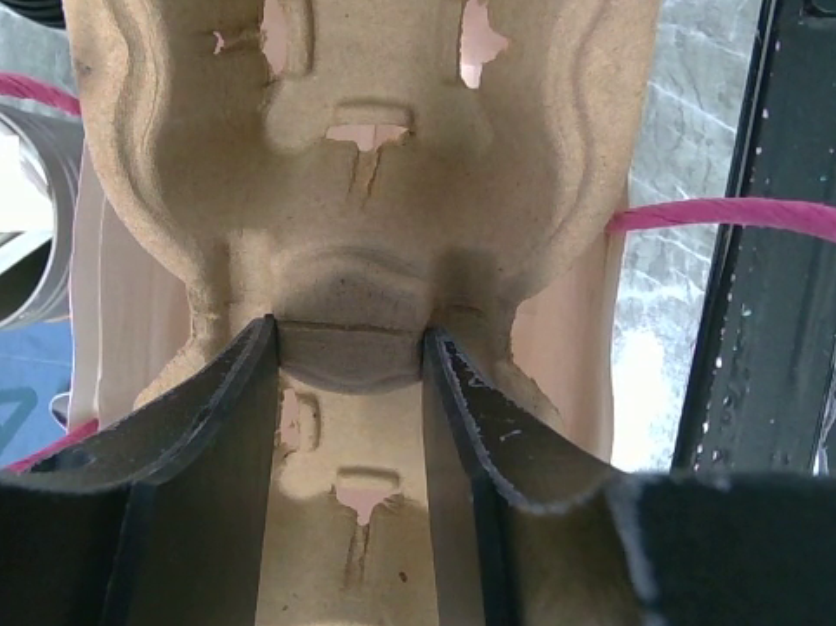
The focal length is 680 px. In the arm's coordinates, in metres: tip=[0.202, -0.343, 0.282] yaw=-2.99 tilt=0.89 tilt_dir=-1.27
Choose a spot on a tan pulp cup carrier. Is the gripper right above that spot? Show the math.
Tan pulp cup carrier: at (368, 49)
Spot straight below the gripper: (355, 341)
Gap right in the image ≈ 0.000 m
Gap up in the image ≈ 0.067 m
Image right, in the arm's axes = (cos(yaw), sin(yaw)) = (cos(-2.99), sin(-2.99)) = (-0.989, -0.151)
Image up, in the arm's axes = (-sin(yaw), cos(yaw)) = (0.151, -0.989)
Move = gap right × image right + gap up × image up = 0.000 × (-0.989, -0.151) + 0.067 × (0.151, -0.989) = (0.010, -0.066) m
Target = tip + move = (0.202, -0.343) + (0.010, -0.066) = (0.212, -0.409) m
Length of the move = √(0.010² + (-0.066)²) = 0.067 m
Lined up (within 0.02 m)? 0.067 ≥ 0.02, so no
